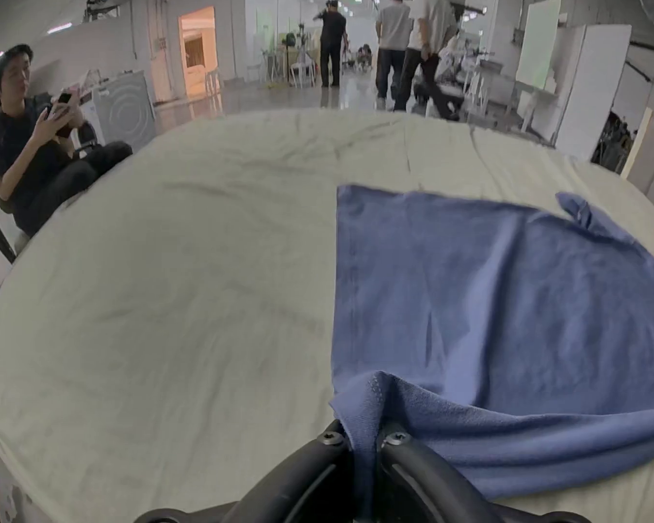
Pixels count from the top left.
<question>Camera-to-pixel (416, 168) range? Tell me briefly.</question>
<answer>About 504 mm from the camera.</answer>
<question>What's the camera depth reading for pixel (371, 485)? Tell me briefly.</question>
<answer>Maybe 74 mm.</answer>
<question>pixel (416, 243) vs pixel (261, 152), which is further away
Answer in a sentence.</question>
<answer>That's pixel (261, 152).</answer>
